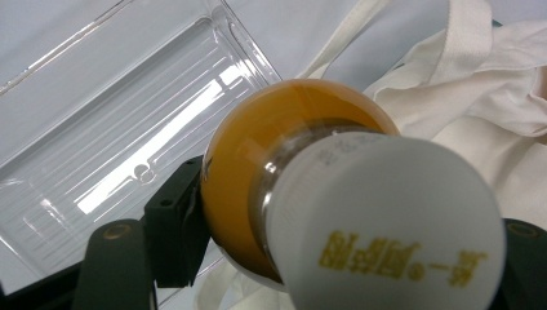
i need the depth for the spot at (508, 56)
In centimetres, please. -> Approximately 18 centimetres.
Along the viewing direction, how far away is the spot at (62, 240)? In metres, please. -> Approximately 0.24 metres.
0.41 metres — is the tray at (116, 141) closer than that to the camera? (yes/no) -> Yes.
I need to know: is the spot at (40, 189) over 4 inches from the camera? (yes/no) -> Yes.
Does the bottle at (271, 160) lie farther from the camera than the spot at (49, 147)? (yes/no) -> No.
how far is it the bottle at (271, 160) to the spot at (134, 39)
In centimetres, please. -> Approximately 21 centimetres.
